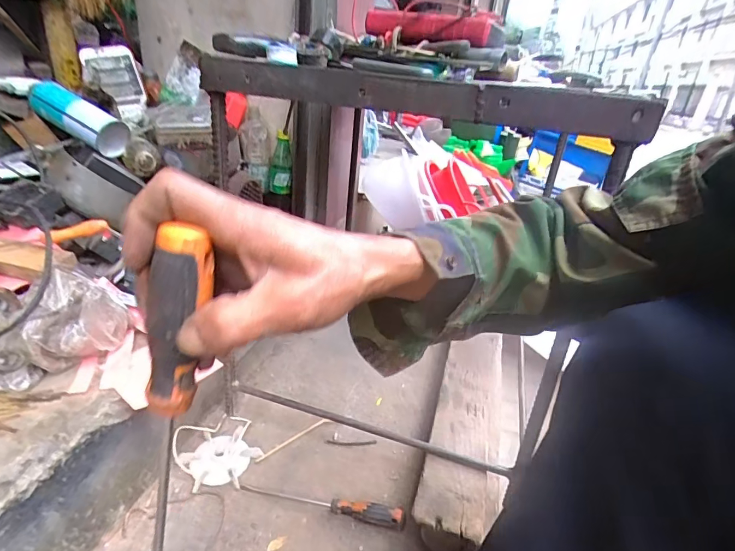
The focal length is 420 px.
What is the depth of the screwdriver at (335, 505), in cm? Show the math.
Opposite edges: (241, 485), (404, 520)
Actual size across the view ≈ 24.8 cm
Size in pixels = sqrt((404 - 241)^2 + (520 - 485)^2) = 167 px
Depth = focal length * actual size / size in pixels = 420 * 24.8 / 167 = 62.4 cm
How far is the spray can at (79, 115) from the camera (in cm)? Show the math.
Opposite edges: (30, 88), (126, 146)
Actual size across the view ≈ 20.3 cm
Size in pixels = sqrt((126 - 30)^2 + (146 - 88)^2) = 112 px
Depth = focal length * actual size / size in pixels = 420 * 20.3 / 112 = 76.1 cm
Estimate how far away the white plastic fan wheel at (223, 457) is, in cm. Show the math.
Opposite edges: (173, 455), (263, 455)
Actual size across the view ≈ 14.8 cm
Size in pixels = 263 - 173 = 90 px
Depth = focal length * actual size / size in pixels = 420 * 14.8 / 90 = 69.1 cm
